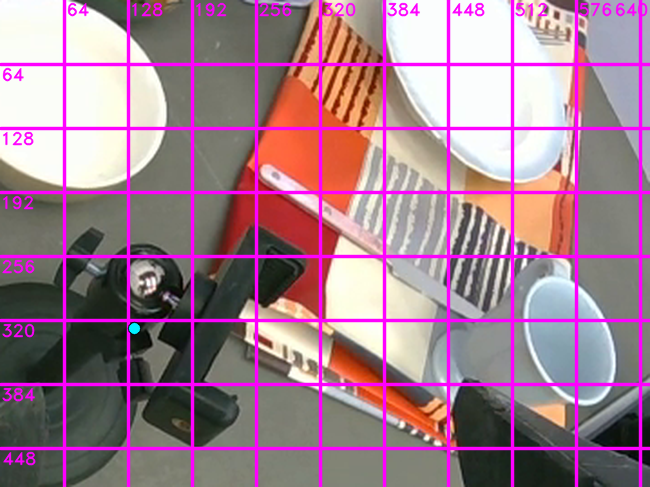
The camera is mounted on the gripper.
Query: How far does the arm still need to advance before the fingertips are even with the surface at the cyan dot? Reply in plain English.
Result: 7.1 cm in the pointing direction.
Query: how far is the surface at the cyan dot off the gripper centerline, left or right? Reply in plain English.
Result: My estimate is 3.9 cm to the left.
